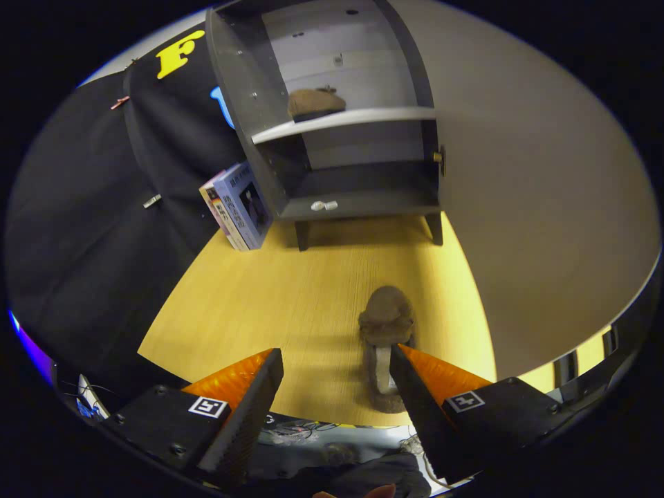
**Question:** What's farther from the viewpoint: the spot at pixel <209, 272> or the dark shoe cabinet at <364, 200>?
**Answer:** spot at pixel <209, 272>

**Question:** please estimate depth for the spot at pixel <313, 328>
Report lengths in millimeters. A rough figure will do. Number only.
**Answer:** 386

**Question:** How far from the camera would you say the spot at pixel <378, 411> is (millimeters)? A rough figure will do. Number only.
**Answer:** 242

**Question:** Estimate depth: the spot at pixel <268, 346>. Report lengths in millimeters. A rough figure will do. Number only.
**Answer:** 372

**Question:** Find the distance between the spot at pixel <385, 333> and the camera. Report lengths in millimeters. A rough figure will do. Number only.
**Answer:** 292

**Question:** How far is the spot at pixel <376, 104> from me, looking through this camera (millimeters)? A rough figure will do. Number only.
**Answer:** 493

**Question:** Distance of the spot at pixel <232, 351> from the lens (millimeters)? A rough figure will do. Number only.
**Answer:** 373

